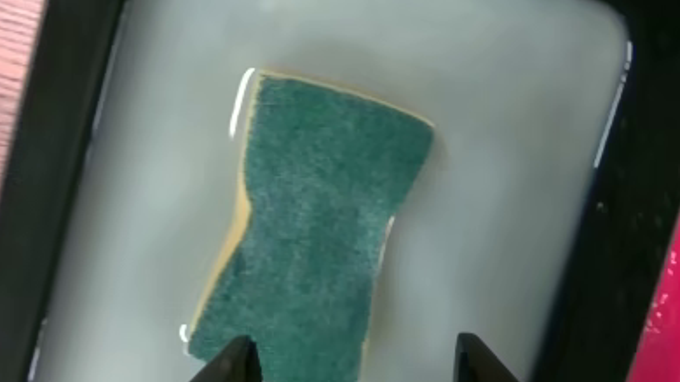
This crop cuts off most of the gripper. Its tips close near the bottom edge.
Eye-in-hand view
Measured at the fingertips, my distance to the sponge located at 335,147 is 0.08 metres.
